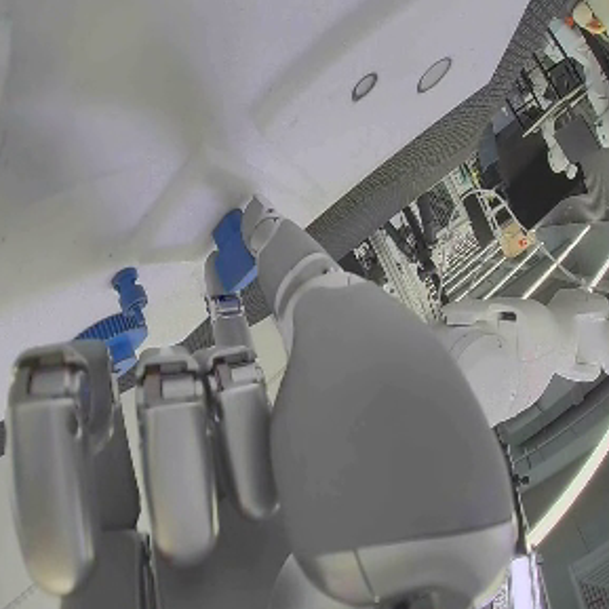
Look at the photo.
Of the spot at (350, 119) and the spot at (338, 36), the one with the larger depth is the spot at (350, 119).
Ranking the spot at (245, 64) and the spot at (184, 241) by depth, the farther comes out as the spot at (184, 241).
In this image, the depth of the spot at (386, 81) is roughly 113 mm.
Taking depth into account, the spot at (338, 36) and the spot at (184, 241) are 103 mm apart.
